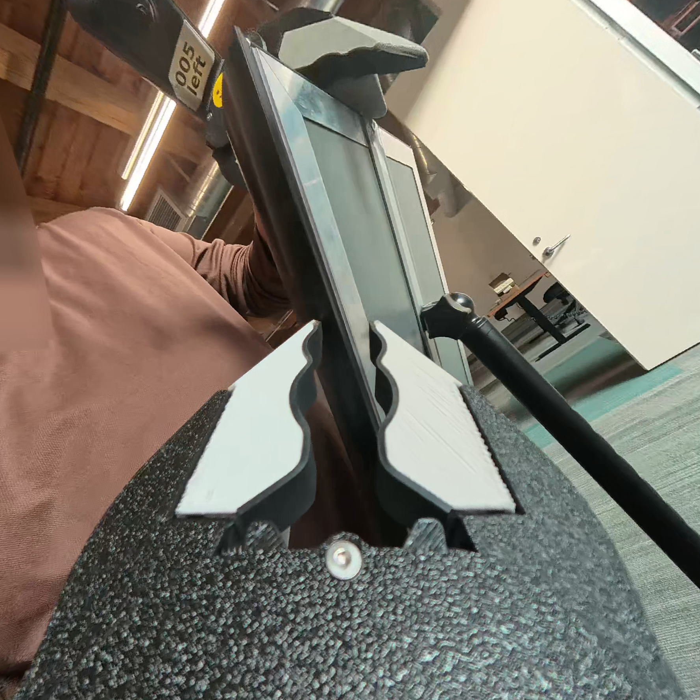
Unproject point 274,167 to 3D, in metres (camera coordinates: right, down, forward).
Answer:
(-0.032, -0.076, 0.133)

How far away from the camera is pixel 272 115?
12.9cm

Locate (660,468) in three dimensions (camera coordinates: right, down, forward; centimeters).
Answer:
(122.7, 46.9, 126.3)

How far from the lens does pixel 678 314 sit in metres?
1.761

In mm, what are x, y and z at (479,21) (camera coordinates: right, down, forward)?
(736, -1889, 1871)

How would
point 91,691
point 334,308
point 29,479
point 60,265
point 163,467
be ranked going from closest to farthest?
1. point 91,691
2. point 163,467
3. point 334,308
4. point 29,479
5. point 60,265

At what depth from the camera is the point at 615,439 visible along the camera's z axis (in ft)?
5.186

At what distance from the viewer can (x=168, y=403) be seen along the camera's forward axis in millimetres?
269

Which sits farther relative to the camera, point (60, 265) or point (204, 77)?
point (60, 265)

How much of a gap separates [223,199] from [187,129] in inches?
18.54

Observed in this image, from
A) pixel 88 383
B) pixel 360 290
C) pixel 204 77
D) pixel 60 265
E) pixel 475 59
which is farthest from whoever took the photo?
pixel 475 59

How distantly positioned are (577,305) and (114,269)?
14.685 ft

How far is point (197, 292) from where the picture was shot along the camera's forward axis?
14.51 inches

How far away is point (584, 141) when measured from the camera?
5.851 ft

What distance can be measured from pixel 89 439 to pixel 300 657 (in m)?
0.264

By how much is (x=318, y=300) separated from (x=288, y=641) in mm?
122

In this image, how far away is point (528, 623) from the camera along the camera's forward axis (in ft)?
0.146

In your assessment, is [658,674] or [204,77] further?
[204,77]

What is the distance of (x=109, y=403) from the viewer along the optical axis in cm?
24.6

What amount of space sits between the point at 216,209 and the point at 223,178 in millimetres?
225

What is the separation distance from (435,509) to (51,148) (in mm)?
3076

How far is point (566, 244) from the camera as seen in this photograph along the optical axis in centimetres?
189.9

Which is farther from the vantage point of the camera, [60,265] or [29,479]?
[60,265]
